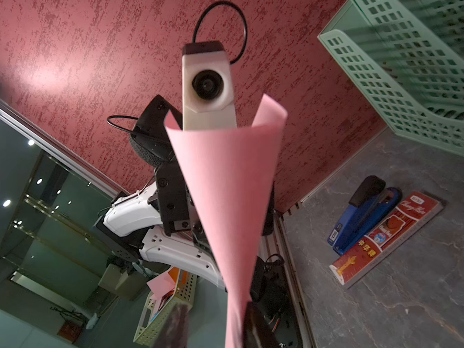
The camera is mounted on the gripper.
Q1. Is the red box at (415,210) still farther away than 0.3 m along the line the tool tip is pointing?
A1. no

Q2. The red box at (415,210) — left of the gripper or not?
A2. no

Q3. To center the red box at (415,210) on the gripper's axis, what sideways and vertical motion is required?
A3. 0.334 m right, 0.117 m down

